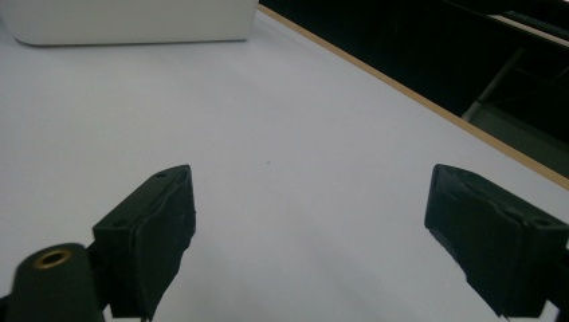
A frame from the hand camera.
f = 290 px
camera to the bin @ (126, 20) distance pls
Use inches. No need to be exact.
12
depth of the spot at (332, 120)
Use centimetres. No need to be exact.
31
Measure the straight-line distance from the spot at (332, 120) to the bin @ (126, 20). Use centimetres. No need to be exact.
24
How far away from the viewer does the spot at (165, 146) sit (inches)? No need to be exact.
9
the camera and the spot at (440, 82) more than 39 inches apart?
yes
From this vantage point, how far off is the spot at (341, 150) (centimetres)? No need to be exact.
27
